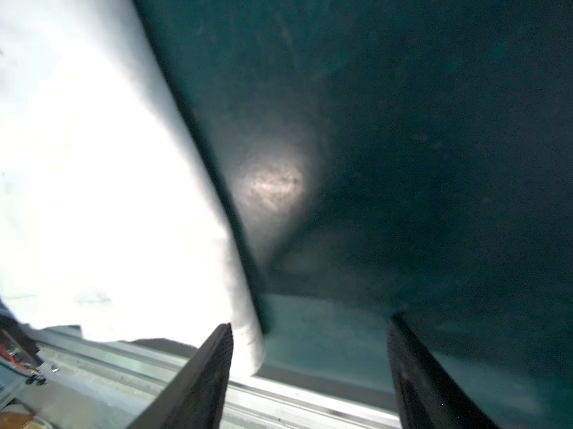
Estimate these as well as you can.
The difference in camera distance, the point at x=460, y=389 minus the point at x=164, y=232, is -1.7 inches.
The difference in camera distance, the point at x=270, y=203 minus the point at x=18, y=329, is -7.9 inches.
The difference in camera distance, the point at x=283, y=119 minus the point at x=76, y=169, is -1.2 inches.
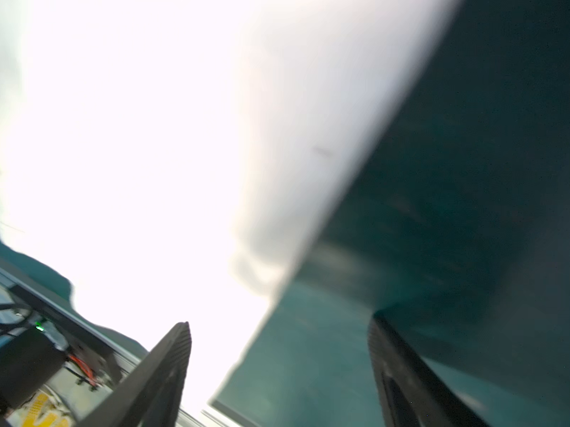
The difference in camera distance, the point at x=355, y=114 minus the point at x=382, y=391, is -1.0 inches.
